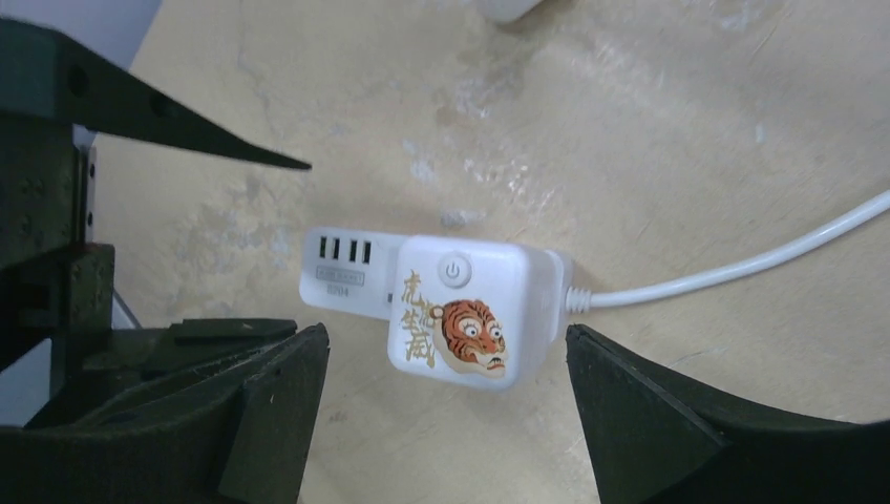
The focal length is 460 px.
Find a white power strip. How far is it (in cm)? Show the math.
Pixel: (468, 294)
Edges: (426, 374), (440, 238)
Span in pixels = sqrt((440 - 426)^2 + (374 - 238)^2) = 137 px
Real span ≈ 5.4 cm
Depth = focal length * real span / span in pixels = 460 * 5.4 / 137 = 18.1 cm
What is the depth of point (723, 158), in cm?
22.1
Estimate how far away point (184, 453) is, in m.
0.07
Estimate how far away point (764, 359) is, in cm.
21.4
